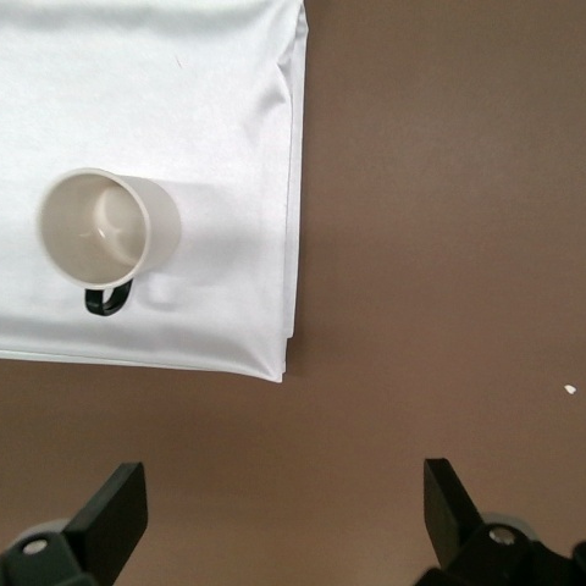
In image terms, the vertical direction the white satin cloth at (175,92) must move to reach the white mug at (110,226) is down.
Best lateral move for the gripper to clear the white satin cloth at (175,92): right.
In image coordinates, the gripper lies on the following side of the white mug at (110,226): right.
